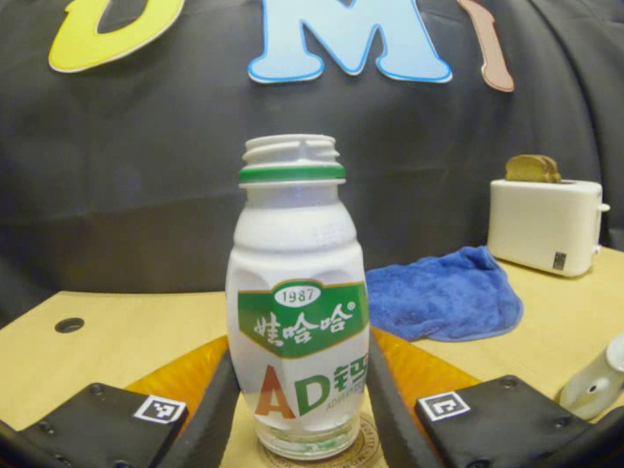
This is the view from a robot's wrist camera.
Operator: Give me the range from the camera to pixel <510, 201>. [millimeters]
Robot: 420 mm or so.
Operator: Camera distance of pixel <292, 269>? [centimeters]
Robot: Pixel <292, 269> sits about 8.3 cm away.
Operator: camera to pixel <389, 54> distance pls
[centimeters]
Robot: Approximately 33.9 cm.
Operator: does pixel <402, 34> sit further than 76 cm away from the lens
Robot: Nope
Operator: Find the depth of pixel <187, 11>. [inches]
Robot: 9.9 in, roughly.
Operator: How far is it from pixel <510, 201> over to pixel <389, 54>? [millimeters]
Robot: Close to 364 mm.
